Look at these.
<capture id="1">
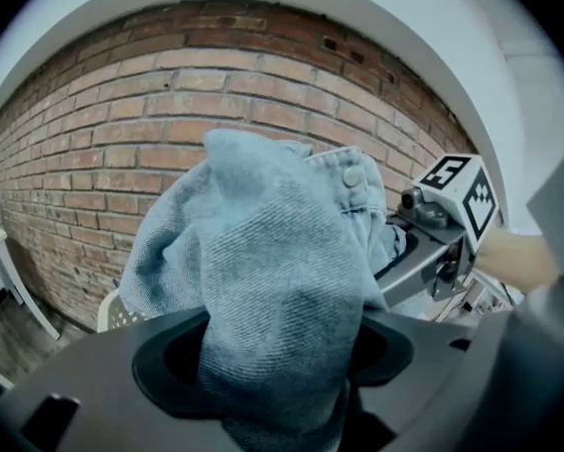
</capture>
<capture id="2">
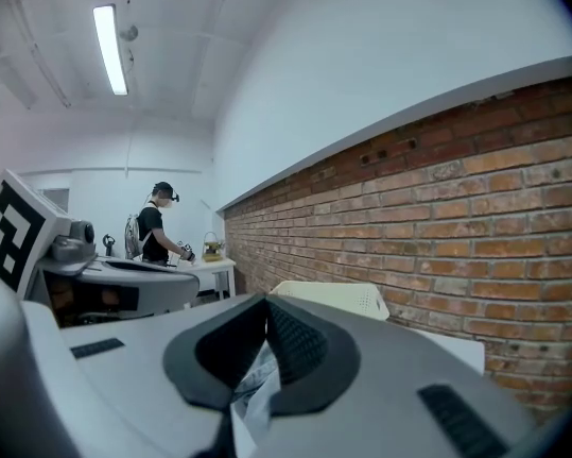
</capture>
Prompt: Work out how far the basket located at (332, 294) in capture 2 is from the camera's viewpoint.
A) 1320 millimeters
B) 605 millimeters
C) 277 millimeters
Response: B)

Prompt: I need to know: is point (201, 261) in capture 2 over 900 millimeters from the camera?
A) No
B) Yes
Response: B)

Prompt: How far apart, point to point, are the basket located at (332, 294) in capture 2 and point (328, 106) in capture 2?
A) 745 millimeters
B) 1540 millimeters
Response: A)

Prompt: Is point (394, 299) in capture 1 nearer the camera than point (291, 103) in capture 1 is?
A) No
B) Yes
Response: B)

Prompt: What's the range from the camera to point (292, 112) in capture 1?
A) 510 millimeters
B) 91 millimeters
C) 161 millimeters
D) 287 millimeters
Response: D)

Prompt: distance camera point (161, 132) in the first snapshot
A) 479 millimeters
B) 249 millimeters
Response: B)

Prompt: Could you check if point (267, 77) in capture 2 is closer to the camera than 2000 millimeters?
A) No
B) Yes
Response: B)

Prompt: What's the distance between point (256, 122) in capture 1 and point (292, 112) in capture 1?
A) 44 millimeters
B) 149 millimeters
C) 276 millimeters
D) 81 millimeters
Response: D)

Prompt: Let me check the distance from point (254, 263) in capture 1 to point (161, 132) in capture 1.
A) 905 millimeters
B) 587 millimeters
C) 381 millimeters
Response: C)

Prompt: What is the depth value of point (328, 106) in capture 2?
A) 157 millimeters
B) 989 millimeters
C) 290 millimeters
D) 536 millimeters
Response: D)

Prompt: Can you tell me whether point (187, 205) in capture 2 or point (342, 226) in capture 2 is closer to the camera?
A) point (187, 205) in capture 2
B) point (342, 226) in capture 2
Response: B)

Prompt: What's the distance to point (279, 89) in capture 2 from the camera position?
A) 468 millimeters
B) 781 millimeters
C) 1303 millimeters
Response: B)

